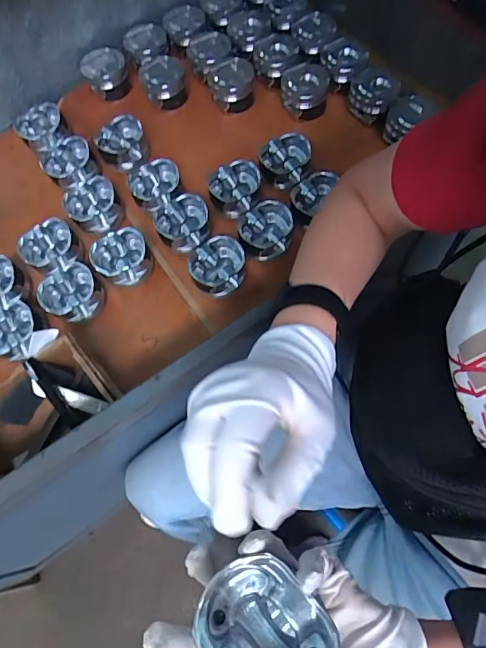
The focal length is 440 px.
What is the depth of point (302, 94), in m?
0.768
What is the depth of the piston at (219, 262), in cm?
66.8
